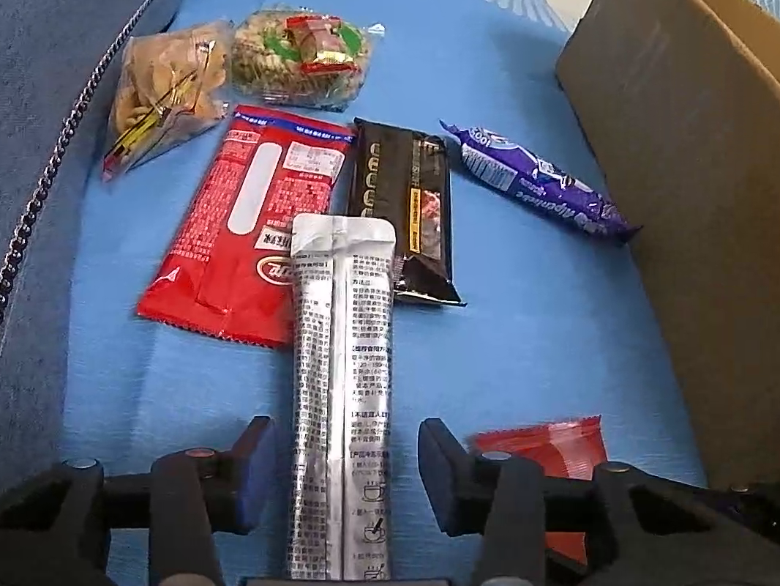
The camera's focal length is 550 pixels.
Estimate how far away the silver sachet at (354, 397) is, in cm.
16.3
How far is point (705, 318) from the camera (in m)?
0.217
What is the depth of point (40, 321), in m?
0.163
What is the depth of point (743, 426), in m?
0.185
